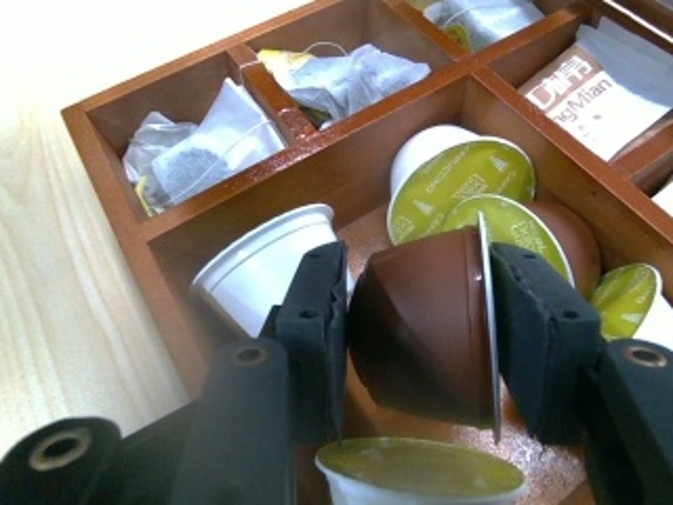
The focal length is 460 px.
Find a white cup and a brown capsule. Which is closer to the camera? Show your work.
White cup: pixel (263, 261), depth ~ 12.9 cm
Brown capsule: pixel (427, 325), depth ~ 8.8 cm
Compare the depths: 8.8 < 12.9
Closer: brown capsule
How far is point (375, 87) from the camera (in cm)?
16.5
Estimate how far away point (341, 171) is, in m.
0.157
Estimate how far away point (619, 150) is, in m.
0.156
